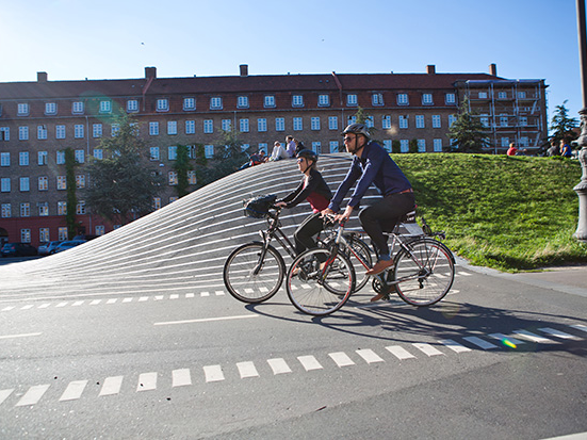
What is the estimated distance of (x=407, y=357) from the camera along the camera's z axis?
391 centimetres

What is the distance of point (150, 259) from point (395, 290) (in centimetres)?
811

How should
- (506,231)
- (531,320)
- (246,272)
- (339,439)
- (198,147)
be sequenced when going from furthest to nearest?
(198,147), (506,231), (246,272), (531,320), (339,439)

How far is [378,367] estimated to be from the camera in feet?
12.1

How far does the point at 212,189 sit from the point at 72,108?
4897 centimetres

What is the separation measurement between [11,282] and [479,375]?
11710 mm

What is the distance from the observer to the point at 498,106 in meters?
66.6

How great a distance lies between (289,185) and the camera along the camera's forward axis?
1578 centimetres

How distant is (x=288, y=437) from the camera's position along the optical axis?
103 inches

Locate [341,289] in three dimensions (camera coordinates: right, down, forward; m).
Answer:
(0.60, 0.87, 5.83)

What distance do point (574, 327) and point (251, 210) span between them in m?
4.11

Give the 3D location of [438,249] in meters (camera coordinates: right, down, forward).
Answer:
(1.88, 0.39, 6.01)

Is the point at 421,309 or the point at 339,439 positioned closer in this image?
the point at 339,439

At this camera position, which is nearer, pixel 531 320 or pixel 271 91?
pixel 531 320

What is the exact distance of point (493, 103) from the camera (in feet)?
217

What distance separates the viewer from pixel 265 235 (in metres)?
6.47

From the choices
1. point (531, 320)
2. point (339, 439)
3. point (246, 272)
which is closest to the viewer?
point (339, 439)

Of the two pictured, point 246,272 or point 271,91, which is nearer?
point 246,272

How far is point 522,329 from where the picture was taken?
4.67 meters

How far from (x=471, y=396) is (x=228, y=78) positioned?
65.0 meters

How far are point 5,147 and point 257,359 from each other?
65.9m

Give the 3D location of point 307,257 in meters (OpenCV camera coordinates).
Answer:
(0.17, 0.46, 5.71)

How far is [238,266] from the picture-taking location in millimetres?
6311
